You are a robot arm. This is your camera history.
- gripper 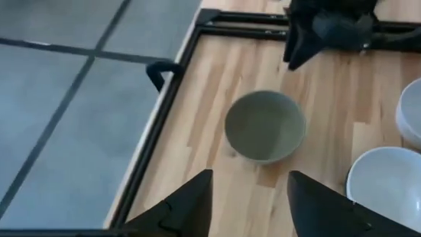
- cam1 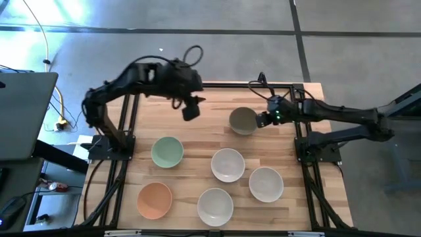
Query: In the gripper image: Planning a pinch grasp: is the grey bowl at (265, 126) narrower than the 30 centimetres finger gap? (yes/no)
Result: Yes.
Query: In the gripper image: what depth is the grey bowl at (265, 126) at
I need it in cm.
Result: 51.5
